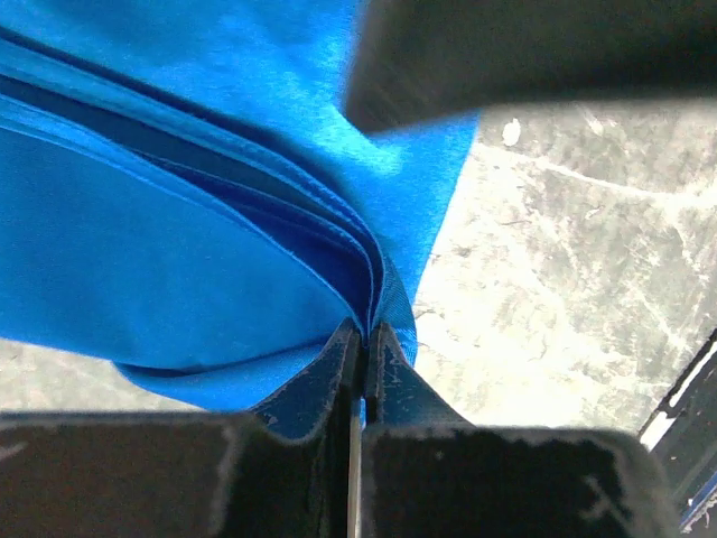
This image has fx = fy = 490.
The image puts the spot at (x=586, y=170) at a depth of 16.9 cm.
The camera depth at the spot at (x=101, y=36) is 13.6 cm.
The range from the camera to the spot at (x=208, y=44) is 13.8 cm.
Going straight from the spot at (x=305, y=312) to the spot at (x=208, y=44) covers 8.8 cm.
